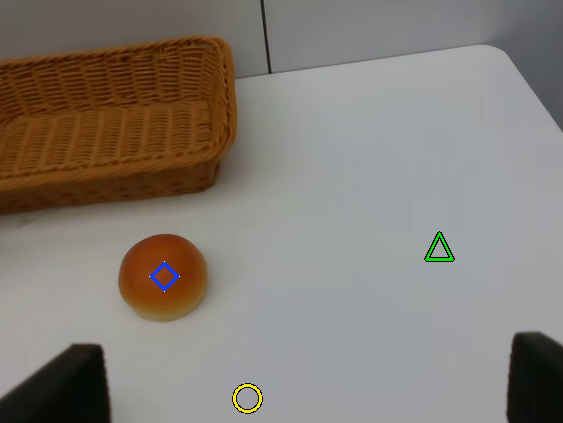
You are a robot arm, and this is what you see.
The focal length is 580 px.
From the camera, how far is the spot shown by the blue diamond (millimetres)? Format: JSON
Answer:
{"result_mm": 422}
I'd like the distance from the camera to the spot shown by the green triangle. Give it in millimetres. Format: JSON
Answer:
{"result_mm": 474}
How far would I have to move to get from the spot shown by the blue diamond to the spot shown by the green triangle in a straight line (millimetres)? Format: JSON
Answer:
{"result_mm": 222}
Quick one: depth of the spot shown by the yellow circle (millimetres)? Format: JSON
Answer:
{"result_mm": 398}
